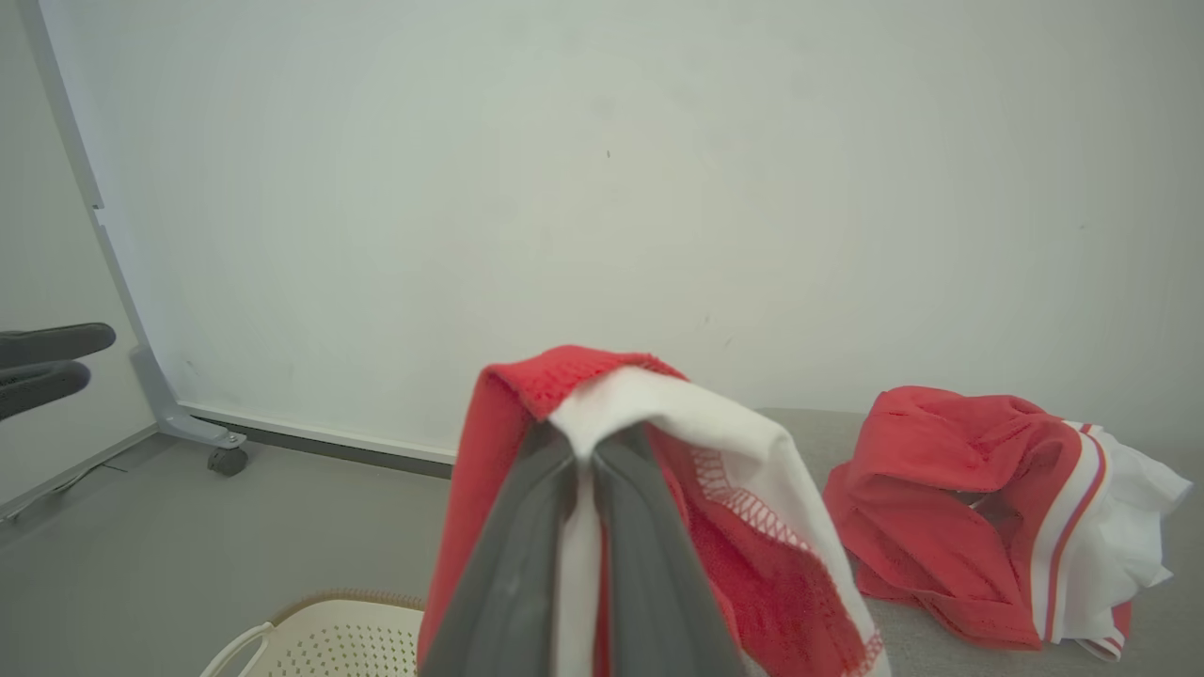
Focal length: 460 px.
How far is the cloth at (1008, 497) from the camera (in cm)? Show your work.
True size ≈ 14.0 cm
Opposite edges: (960, 636), (1040, 409)
Apparent size = sqrt((1040 - 960)^2 + (636 - 409)^2) = 241 px
Distance from the camera = focal length * true size / apparent size = 460 * 14.0 / 241 = 26.7 cm
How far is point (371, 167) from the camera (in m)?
0.66
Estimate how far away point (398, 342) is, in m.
0.78
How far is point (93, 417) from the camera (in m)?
0.79
